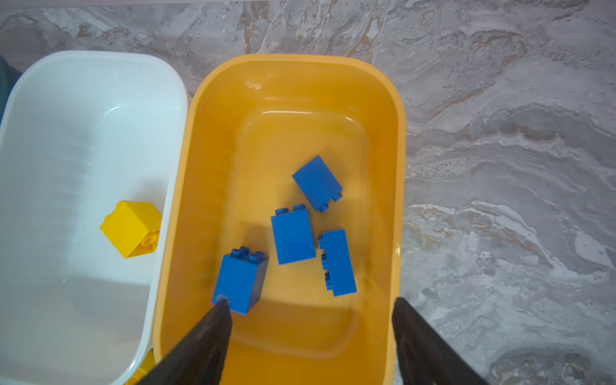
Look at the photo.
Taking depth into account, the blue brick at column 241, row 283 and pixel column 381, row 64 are 241 millimeters apart.
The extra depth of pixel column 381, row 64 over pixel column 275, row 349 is 32 millimeters.
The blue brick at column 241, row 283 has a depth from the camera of 179 millimeters.
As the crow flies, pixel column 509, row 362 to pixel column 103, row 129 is 454 millimeters.
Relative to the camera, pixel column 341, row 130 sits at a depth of 219 millimeters.
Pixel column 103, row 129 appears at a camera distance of 241 millimeters.
